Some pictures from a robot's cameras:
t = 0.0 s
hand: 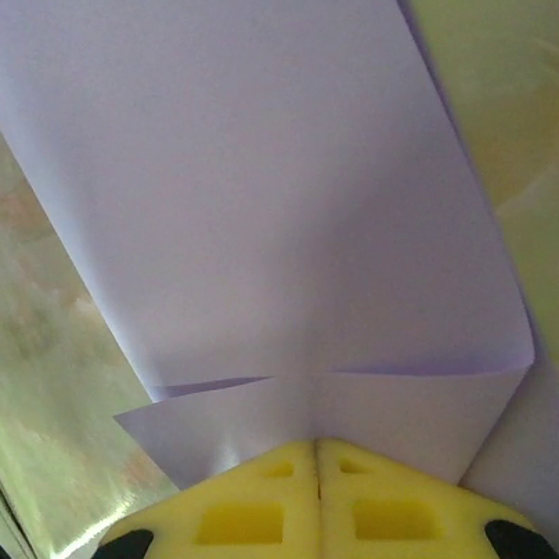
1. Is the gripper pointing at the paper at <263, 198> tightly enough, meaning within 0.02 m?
No
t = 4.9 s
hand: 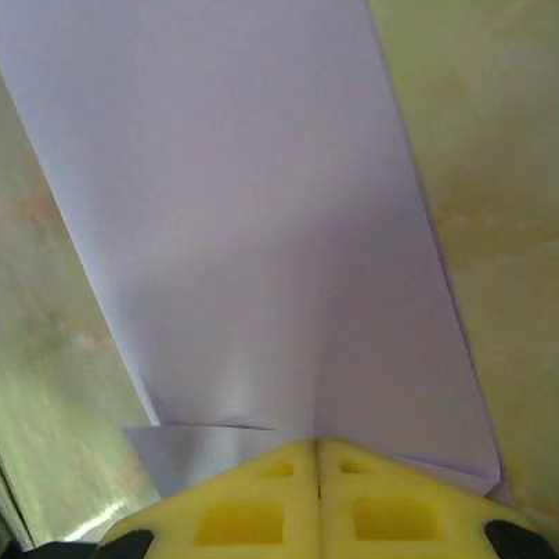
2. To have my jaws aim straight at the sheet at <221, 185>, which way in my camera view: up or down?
Up
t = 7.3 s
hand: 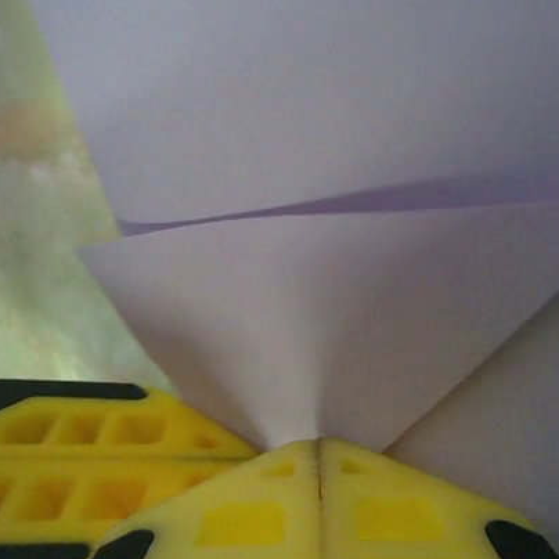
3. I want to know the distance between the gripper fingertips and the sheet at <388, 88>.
0.064 m
